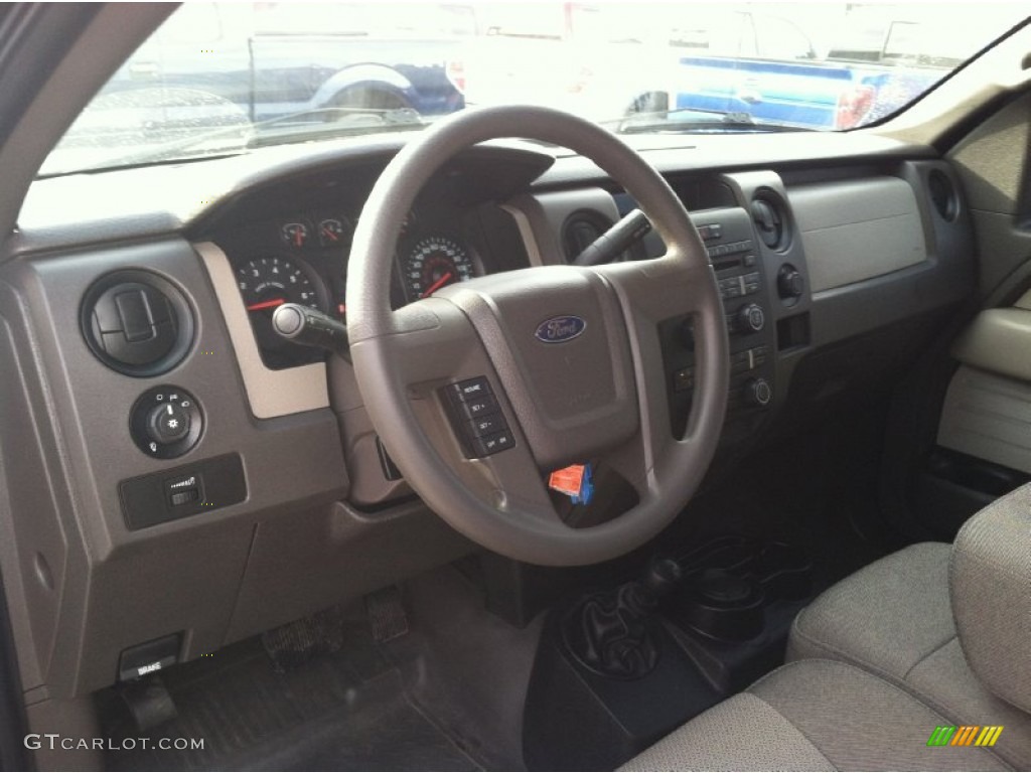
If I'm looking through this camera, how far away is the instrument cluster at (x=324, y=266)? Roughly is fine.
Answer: It's 1.56 m away.
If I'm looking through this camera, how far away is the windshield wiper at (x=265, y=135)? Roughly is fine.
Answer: It's 1.74 m away.
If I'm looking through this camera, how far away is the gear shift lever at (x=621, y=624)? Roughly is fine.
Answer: It's 1.84 m away.
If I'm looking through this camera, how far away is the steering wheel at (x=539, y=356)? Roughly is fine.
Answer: It's 1.42 m away.
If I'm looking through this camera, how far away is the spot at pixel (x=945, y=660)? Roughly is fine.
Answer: It's 1.48 m away.
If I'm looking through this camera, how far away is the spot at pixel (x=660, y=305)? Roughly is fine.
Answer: It's 1.51 m away.
